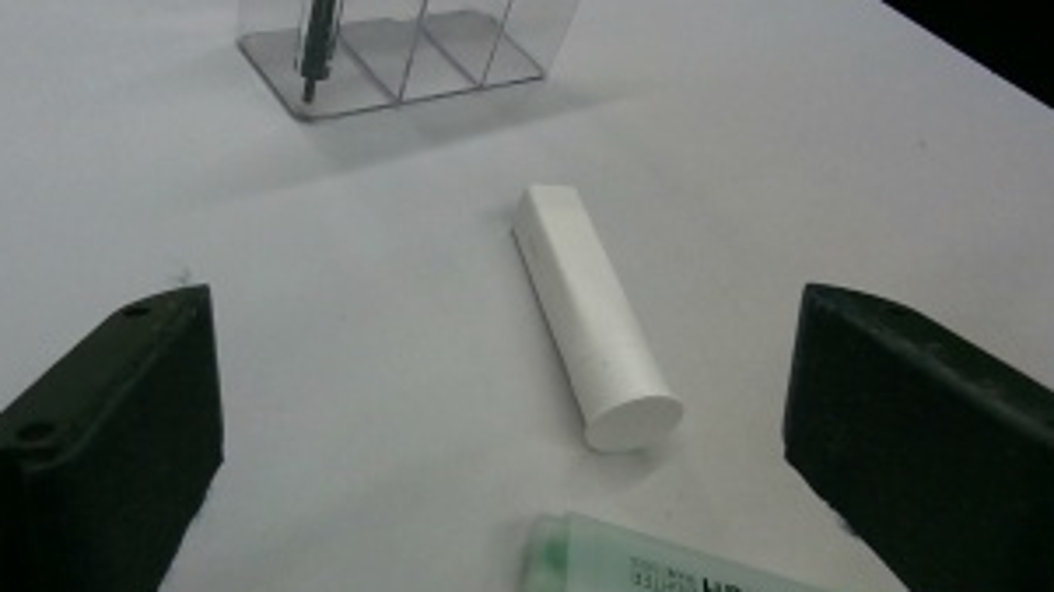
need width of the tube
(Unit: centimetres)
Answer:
About 2.4 centimetres
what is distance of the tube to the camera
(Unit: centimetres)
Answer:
About 21.4 centimetres
